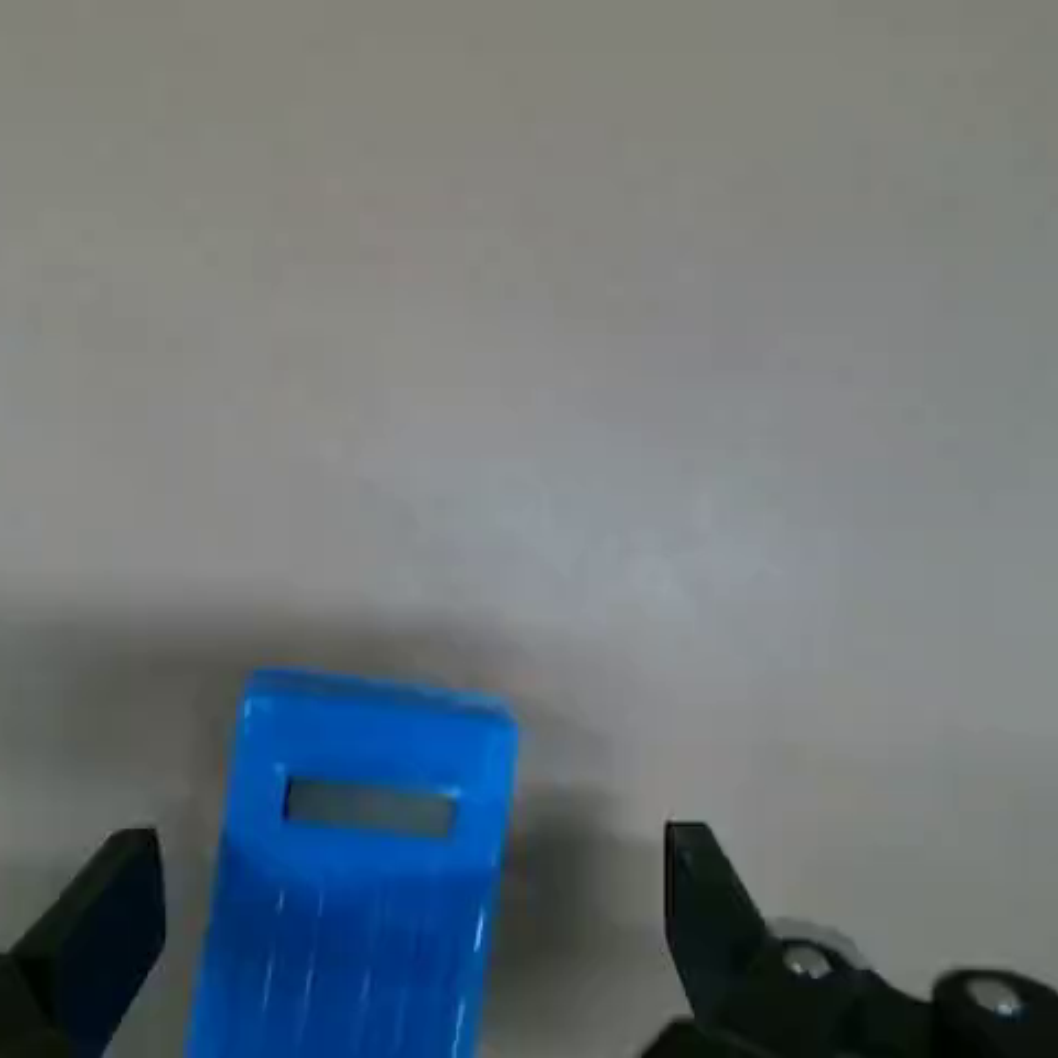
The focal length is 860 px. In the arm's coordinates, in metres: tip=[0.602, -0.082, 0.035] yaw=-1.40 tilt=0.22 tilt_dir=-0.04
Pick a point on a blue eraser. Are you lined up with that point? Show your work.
Blue eraser: at (349, 867)
Where the gripper would land: (421, 831)
Offset right in the image ≈ -0.012 m
Offset up in the image ≈ -0.004 m
Image right, in the arm's axes = (cos(yaw), sin(yaw)) = (cos(-1.40), sin(-1.40)) = (0.170, -0.985)
Image up, in the arm's axes = (-sin(yaw), cos(yaw)) = (0.985, 0.170)
Move = offset right × image right + offset up × image up = -0.012 × (0.170, -0.985) + (-0.004) × (0.985, 0.170) = (-0.006, 0.011) m
Goal = tip + move = (0.602, -0.082) + (-0.006, 0.011) = (0.596, -0.071) m
Distance to move = √((-0.006)² + 0.011²) = 0.013 m
Lined up (within 0.02 m)? 0.013 < 0.02, so yes
